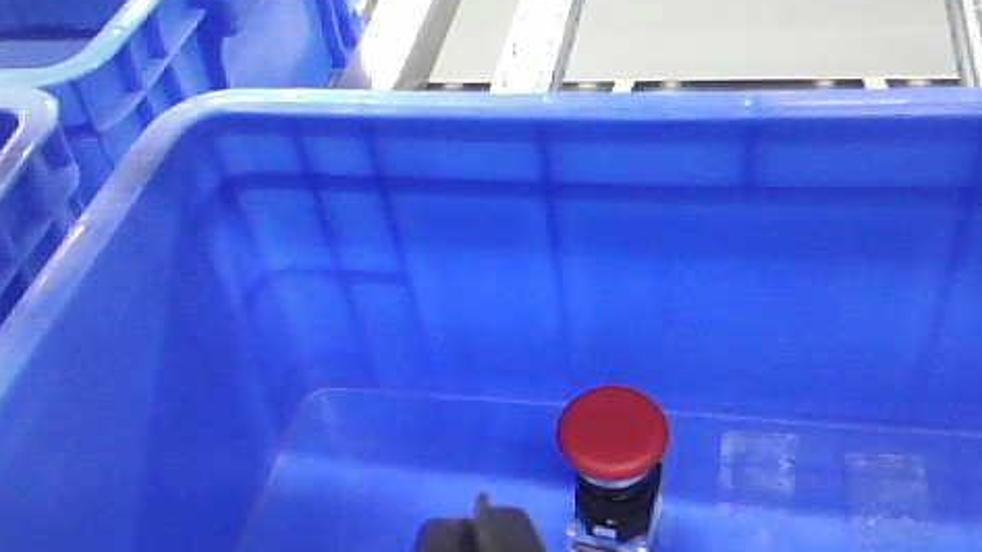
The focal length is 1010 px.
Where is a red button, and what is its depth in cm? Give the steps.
Location: (613, 430)
Opposite edges: (557, 432), (667, 432)
Size in the image = 667 - 557 = 110 px
Real size ≈ 3.8 cm
Distance = focal length * real size / size in the image = 1010 * 3.8 / 110 = 34.9 cm
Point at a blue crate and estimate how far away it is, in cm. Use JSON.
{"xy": [322, 316], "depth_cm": 44.0}
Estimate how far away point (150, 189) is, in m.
0.351
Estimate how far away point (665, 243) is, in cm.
37.0
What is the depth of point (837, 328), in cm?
38.3
